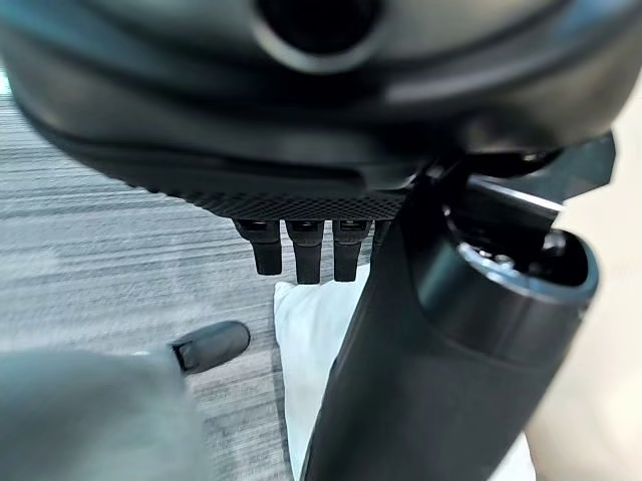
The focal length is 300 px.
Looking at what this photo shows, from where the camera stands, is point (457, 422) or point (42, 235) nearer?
point (457, 422)

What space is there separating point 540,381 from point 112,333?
628 millimetres

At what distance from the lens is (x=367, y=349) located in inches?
3.04

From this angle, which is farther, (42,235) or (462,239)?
(42,235)

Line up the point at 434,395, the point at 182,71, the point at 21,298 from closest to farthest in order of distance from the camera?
1. the point at 182,71
2. the point at 434,395
3. the point at 21,298

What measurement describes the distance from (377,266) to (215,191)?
0.044 metres

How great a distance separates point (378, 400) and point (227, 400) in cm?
54.7

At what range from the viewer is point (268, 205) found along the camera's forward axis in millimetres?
85

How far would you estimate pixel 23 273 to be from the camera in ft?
1.641

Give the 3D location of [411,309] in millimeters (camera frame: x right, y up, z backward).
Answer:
(16, -12, -66)

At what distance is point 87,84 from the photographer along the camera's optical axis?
0.046 meters

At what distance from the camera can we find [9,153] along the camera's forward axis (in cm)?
51.5

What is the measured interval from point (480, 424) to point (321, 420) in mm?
52

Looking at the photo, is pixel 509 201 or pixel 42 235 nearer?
pixel 509 201

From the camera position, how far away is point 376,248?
149 millimetres

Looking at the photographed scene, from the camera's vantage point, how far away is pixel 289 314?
0.542 m

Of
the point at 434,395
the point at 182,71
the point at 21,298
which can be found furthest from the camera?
the point at 21,298

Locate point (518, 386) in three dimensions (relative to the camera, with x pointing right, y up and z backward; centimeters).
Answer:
(3.7, -2.7, -6.1)

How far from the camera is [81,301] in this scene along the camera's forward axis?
51.3 cm

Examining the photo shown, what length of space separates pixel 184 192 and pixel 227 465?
60.3cm

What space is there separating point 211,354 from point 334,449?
0.487 metres

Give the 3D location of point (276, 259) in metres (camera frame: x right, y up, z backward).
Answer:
(-0.033, -0.004, -0.169)

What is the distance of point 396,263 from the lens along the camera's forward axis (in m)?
0.070
